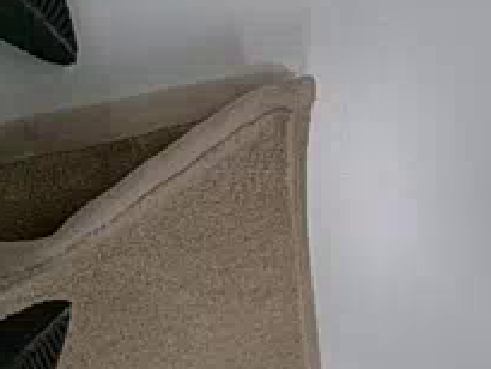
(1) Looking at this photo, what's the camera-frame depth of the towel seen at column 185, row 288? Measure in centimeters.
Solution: 24.3
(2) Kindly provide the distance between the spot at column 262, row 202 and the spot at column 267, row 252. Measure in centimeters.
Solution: 3.0
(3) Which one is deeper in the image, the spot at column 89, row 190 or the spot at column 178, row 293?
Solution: spot at column 178, row 293
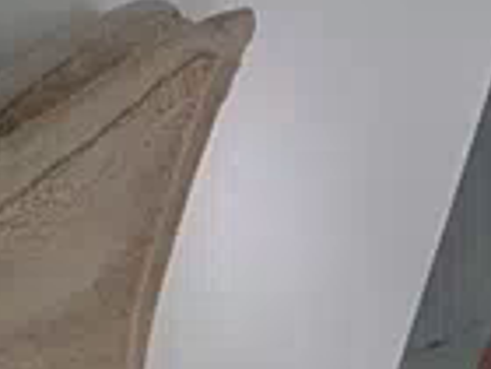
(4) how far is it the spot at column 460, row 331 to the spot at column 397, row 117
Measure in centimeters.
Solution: 214.6
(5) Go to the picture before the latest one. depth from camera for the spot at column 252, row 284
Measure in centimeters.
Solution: 26.0
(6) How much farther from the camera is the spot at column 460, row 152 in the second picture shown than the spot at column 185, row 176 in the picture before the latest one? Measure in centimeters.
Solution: 23.9
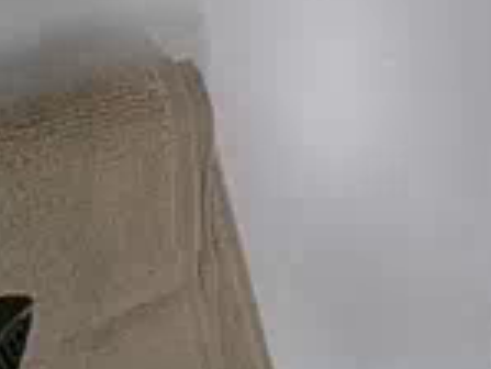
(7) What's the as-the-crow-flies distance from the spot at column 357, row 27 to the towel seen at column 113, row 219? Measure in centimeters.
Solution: 14.6
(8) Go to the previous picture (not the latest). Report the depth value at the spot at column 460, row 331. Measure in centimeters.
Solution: 240.9
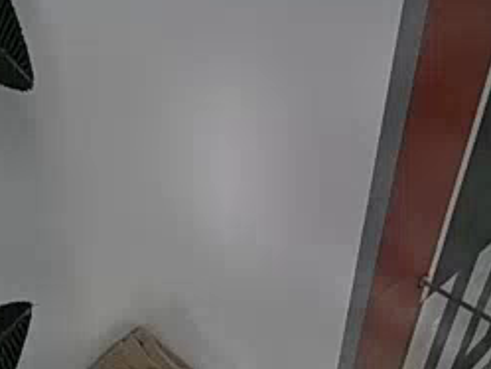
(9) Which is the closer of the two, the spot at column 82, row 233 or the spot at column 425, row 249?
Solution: spot at column 82, row 233
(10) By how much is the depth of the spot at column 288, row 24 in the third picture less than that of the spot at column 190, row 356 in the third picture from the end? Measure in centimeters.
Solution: 9.2
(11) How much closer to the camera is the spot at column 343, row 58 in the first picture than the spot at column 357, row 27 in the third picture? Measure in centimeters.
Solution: 10.4
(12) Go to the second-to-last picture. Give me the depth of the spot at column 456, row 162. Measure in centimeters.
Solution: 44.0
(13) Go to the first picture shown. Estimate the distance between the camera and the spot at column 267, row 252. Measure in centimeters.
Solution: 25.5
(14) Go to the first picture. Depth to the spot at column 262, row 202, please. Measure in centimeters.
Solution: 23.9
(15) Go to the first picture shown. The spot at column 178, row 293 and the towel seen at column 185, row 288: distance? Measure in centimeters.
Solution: 0.4
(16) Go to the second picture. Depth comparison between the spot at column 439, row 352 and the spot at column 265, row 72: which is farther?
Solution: spot at column 439, row 352
